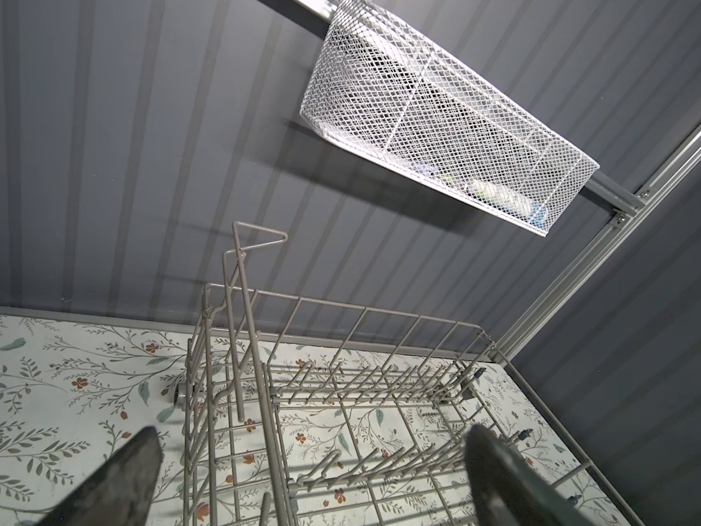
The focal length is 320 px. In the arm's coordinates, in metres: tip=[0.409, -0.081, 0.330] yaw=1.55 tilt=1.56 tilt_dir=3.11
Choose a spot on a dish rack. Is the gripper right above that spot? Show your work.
Dish rack: at (326, 488)
Going straight down, the gripper lands: below the image
Error right in the image ≈ 0.145 m
Error up in the image ≈ 0.174 m
Image right, in the arm's axes = (cos(yaw), sin(yaw)) = (cos(1.55), sin(1.55)) = (0.021, 1.000)
Image up, in the arm's axes = (-sin(yaw), cos(yaw)) = (-1.000, 0.021)
Move = error right × image right + error up × image up = 0.145 × (0.021, 1.000) + 0.174 × (-1.000, 0.021) = (-0.171, 0.149) m
Target = tip + move = (0.409, -0.081) + (-0.171, 0.149) = (0.238, 0.068) m
Length of the move = √((-0.171)² + 0.149²) = 0.227 m
Lined up (within 0.02 m)? 0.227 ≥ 0.02, so no
